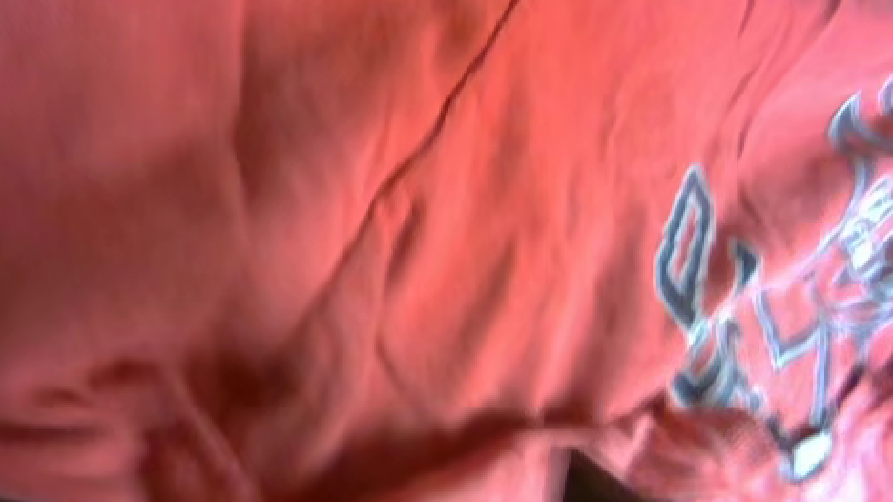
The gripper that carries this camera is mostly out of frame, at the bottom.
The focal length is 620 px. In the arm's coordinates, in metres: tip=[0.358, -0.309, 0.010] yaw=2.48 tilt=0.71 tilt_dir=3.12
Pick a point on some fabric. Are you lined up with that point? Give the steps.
Fabric: pixel (279, 214)
Where the gripper would land if it went straight down: (292, 445)
Offset right in the image: about -0.003 m
Offset up in the image: about 0.041 m
Image right, in the arm's axes = (cos(yaw), sin(yaw)) = (cos(2.48), sin(2.48)) = (-0.789, 0.614)
Image up, in the arm's axes = (-sin(yaw), cos(yaw)) = (-0.614, -0.789)
Move = offset right * image right + offset up * image up = -0.003 * (-0.789, 0.614) + 0.041 * (-0.614, -0.789) = (-0.023, -0.034) m
Goal = tip + move = (0.358, -0.309) + (-0.023, -0.034) = (0.335, -0.343) m
Length of the move = sqrt((-0.023)^2 + (-0.034)^2) = 0.041 m
Lined up (within 0.02 m)? 0.041 >= 0.02, so no
